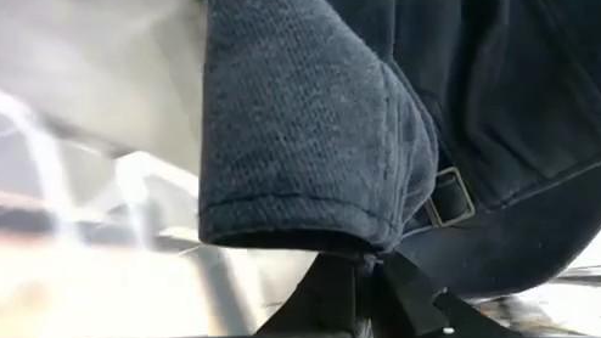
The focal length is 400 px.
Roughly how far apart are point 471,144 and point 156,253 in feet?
1.853

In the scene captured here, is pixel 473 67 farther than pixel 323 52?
Yes

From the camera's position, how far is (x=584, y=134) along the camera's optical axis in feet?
0.533

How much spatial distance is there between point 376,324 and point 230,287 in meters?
0.732

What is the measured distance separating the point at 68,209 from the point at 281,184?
0.520m

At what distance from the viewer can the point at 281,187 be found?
0.084m

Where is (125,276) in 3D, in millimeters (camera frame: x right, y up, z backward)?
(-235, -146, -541)

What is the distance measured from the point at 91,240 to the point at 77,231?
2.3 cm

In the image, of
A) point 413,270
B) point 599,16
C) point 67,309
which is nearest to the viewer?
point 413,270

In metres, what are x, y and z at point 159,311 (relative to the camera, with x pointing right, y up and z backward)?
(-0.199, -0.203, -0.562)

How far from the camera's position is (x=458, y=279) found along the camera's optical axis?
193 mm

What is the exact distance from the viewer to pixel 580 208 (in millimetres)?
184

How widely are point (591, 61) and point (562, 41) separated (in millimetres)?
14

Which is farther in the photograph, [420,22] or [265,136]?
[420,22]

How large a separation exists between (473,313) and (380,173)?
0.125 ft

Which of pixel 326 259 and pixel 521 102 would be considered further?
pixel 521 102

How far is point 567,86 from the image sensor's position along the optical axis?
162 millimetres

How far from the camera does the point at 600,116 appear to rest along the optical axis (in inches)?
6.28

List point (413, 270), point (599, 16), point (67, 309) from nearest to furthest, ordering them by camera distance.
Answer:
point (413, 270) → point (599, 16) → point (67, 309)

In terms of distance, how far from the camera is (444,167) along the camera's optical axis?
0.572 ft

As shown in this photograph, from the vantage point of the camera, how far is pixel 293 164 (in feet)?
0.279

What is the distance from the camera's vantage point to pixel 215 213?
86mm

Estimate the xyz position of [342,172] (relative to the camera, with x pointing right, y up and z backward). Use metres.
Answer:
(0.009, -0.001, -0.087)
